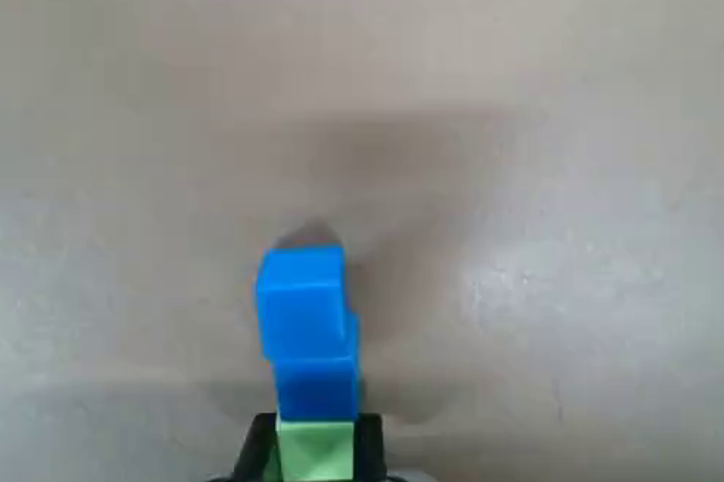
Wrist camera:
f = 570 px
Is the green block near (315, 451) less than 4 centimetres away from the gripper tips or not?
yes
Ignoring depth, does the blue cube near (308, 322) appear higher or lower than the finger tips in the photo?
higher
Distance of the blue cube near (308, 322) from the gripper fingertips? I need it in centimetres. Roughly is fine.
~5 centimetres
